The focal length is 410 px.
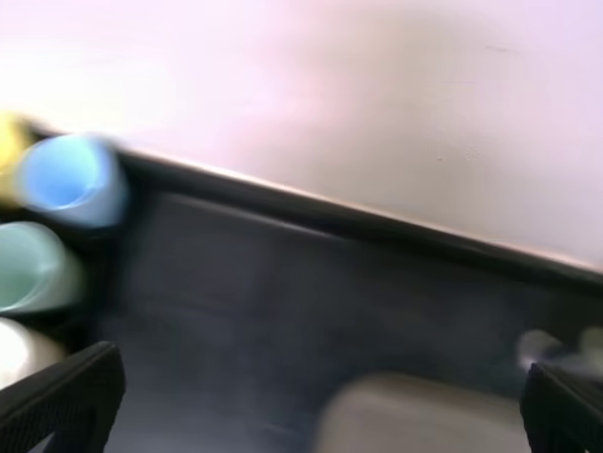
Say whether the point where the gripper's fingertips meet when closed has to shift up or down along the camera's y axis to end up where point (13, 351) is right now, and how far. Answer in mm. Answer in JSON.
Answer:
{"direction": "down", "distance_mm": 66}

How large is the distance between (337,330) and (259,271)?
0.103 meters

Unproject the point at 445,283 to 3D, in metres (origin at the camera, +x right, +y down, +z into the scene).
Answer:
(0.157, 0.062, 0.439)

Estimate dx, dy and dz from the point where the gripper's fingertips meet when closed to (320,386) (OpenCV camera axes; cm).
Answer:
(1.4, 12.7, 30.7)

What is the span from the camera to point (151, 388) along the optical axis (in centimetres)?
40.4

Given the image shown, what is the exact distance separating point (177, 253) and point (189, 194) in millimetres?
66

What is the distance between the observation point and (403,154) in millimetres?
344

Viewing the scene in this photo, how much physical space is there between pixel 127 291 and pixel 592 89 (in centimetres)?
47.6

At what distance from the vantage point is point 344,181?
394 millimetres

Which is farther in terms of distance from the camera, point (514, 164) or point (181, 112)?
point (181, 112)

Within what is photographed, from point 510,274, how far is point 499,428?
15.5 cm

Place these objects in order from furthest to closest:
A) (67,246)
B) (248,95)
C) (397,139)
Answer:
(67,246), (248,95), (397,139)

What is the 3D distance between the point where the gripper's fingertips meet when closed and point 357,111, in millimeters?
274

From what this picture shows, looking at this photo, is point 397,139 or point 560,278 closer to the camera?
point 397,139

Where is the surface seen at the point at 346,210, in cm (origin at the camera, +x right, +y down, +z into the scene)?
(4.6, -1.6, 41.5)

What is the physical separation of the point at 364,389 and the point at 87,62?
0.403 metres

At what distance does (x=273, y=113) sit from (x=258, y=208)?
0.123 metres

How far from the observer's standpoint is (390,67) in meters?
0.347

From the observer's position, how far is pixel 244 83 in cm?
36.0

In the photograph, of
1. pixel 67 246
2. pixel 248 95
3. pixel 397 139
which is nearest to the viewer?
pixel 397 139

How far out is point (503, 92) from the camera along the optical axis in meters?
0.338

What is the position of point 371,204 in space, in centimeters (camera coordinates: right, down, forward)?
(6.8, -2.1, 40.0)

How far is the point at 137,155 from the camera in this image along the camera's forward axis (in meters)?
0.418

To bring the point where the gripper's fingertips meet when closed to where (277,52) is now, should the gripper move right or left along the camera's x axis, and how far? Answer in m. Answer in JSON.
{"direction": "left", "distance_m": 0.026}

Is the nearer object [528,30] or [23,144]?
[528,30]

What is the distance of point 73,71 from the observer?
388 millimetres

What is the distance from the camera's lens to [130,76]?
376 millimetres
